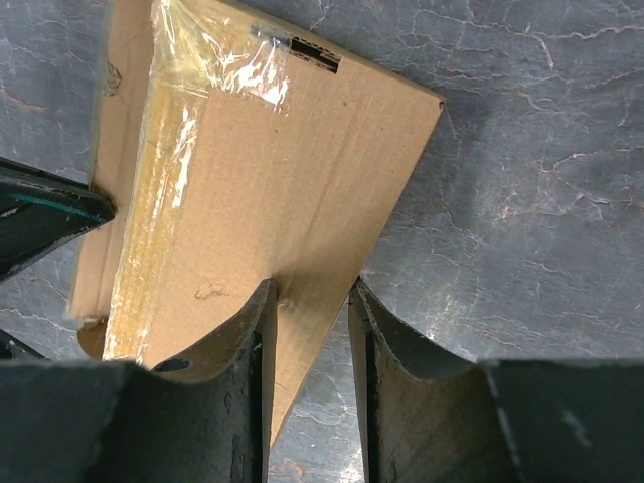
[request] Which one's further back, the point at (376,47) or the point at (101,282)?
[reply] That would be the point at (101,282).
[request] Which one's further back, the point at (560,111) or the point at (281,448)?
[reply] That would be the point at (281,448).
[request] Which one's further back, the point at (198,165) or the point at (190,295)?
[reply] That would be the point at (190,295).
[request] Compute the depth of the point at (564,352) in camera coordinates.
[reply] 0.168 m from the camera.
[request] What's the length of the vector from the point at (198,165) to the point at (564,352)?
[reply] About 0.168 m.
